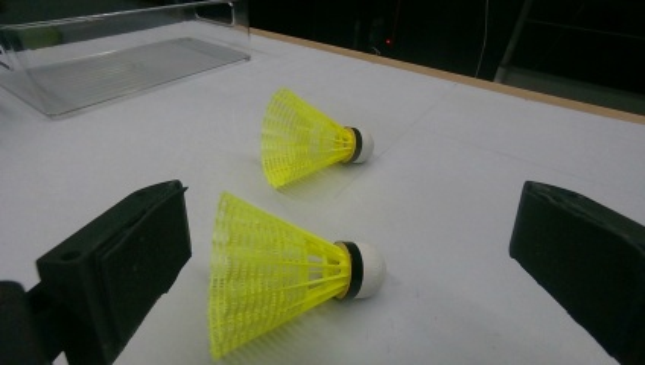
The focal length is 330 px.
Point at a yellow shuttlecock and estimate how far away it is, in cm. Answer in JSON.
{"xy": [308, 142], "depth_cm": 21.7}
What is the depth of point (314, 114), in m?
0.219
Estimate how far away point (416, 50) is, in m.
1.773
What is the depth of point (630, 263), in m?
0.060
